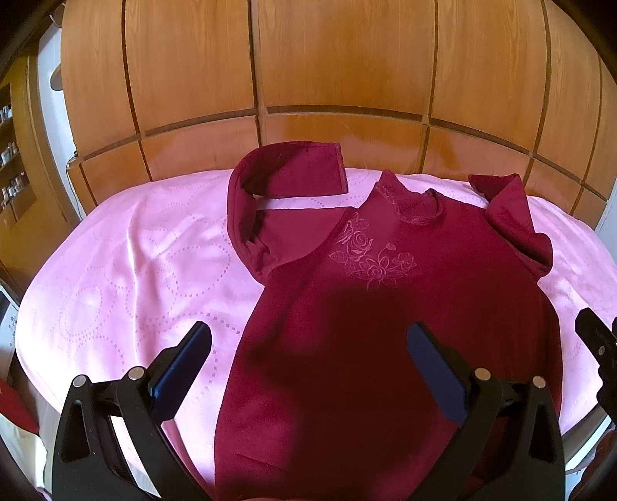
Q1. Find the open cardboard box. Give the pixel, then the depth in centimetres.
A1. The camera can't see the open cardboard box from here.

Q2. Find a pink bedspread and give the pixel.
A2. <116, 278>

Q3. Where in the image do you see the wooden panelling, and how far from the camera (in centimetres)?
A3. <309, 77>, 36.9 centimetres

